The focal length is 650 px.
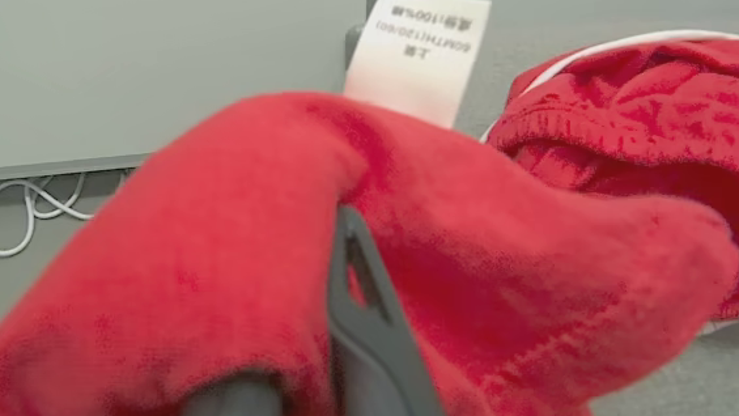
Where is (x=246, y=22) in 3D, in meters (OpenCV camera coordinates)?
(-0.146, -0.219, 0.739)

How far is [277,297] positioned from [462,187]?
1.53 inches

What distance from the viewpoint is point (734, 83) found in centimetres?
28.9

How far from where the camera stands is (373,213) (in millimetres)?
95

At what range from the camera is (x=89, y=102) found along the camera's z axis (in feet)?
2.506

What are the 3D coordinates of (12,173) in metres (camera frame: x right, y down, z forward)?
(-0.475, -0.046, 0.810)

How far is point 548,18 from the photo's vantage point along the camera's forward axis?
812 mm

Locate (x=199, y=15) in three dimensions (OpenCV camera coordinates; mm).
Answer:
(-198, -224, 721)

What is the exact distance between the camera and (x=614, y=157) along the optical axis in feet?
0.860

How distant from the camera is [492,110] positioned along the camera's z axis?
1.322 feet

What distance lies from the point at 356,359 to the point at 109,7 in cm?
73.0

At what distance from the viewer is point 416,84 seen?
0.131m

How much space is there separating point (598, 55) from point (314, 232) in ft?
0.974

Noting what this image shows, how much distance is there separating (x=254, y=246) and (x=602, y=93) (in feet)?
0.944

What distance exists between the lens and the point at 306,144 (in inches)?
3.47

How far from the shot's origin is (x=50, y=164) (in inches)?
31.92
